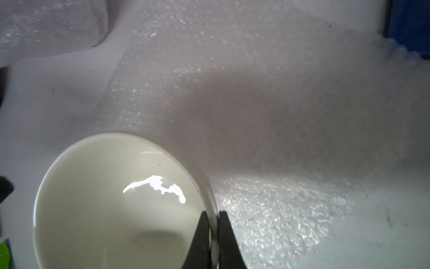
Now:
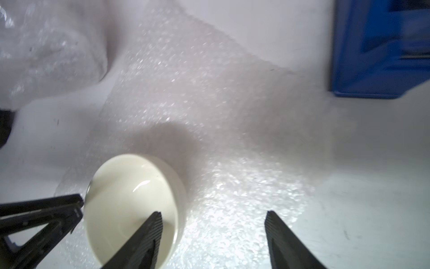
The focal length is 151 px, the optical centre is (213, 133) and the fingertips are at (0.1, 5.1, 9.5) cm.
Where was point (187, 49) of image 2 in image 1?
[217, 3]
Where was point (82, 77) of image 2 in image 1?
[78, 32]
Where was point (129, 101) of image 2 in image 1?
[144, 67]
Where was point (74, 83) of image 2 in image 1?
[69, 39]
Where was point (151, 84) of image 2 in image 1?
[171, 46]
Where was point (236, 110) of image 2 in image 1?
[279, 78]
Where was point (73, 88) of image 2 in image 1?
[69, 46]
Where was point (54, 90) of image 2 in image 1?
[47, 46]
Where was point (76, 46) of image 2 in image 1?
out of view
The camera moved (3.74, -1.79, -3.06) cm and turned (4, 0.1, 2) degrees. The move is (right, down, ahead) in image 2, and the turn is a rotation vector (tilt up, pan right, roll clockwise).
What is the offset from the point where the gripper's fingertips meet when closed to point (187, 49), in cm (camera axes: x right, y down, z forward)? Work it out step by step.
Same point in image 1: (217, 3)
Lens distortion: small
Without the rotation = (217, 3) rotated by (-4, -0.1, -2) degrees = (212, 20)
Parallax in y = 20 − 49 = -29 px
Pixels from centre = 20 − 133 = -113 px
Depth = (focal length × move down − pixels from centre × move ahead) ÷ parallax = (151 × (-1.79) − (-113) × (-3.06)) ÷ (-29) = (-270.29 − 345.78) ÷ (-29) = -616.07 ÷ (-29) = 21.2 cm
Right of the camera ≈ -3.7 cm
Down from the camera ≈ -11.0 cm
From the fingertips = (right, down, depth) − fingertips = (-3.7, -11.0, 21.2) − (0.1, 5.1, 9.5) = (-3.8, -16.1, 11.7) cm
Would the fingertips close on that exact spot? no
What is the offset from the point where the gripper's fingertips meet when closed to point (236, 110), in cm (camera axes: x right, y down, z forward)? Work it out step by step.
Same point in image 1: (279, 78)
Lens distortion: small
Without the rotation = (279, 78) rotated by (-4, -0.1, -2) degrees = (275, 88)
Parallax in x = 275 − 236 = 39 px
Pixels from centre = 275 − 213 = 62 px
Depth = (focal length × move right − pixels from centre × move ahead) ÷ parallax = (151 × 3.74 − 62 × (-3.06)) ÷ 39 = (564.74 − (-189.72)) ÷ 39 = 754.46 ÷ 39 = 19.3 cm
Right of the camera ≈ 3.0 cm
Down from the camera ≈ -2.7 cm
From the fingertips = (right, down, depth) − fingertips = (3.0, -2.7, 19.3) − (0.1, 5.1, 9.5) = (2.9, -7.8, 9.8) cm
Would the fingertips close on that exact spot? no
